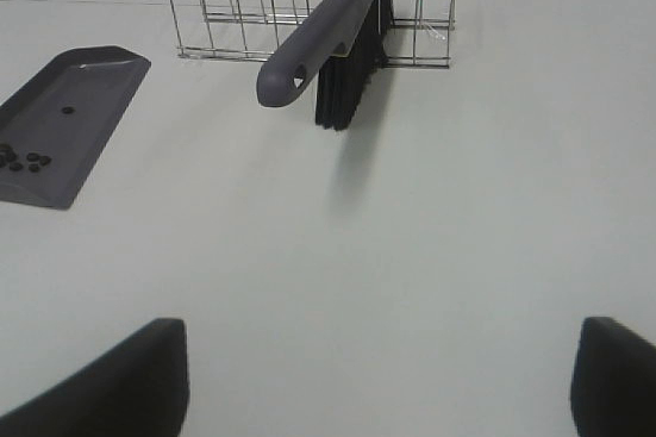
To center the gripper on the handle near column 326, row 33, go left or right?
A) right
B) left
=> B)
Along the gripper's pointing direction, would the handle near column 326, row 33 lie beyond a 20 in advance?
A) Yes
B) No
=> B)
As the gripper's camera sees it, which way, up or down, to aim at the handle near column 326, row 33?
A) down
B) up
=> B)
